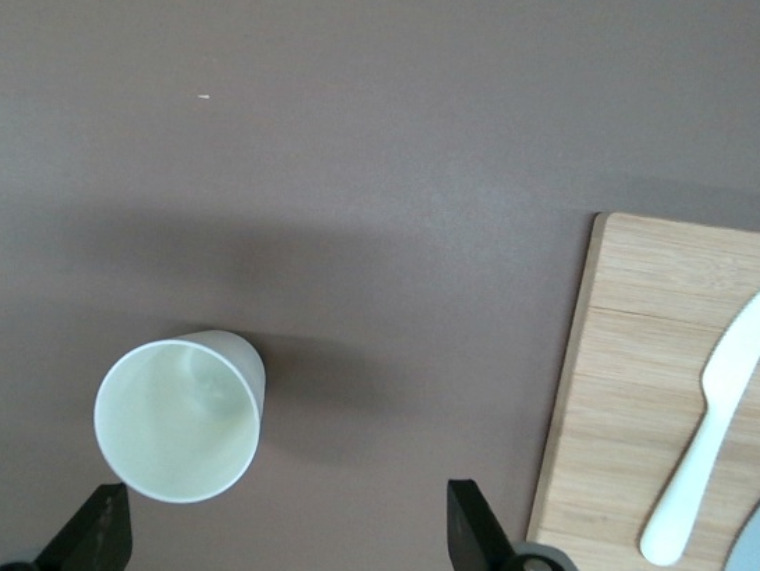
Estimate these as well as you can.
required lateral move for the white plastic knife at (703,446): right
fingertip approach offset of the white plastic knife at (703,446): 12.0 centimeters
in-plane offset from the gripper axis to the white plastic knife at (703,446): 21.8 centimeters to the right; 3.7 centimeters down
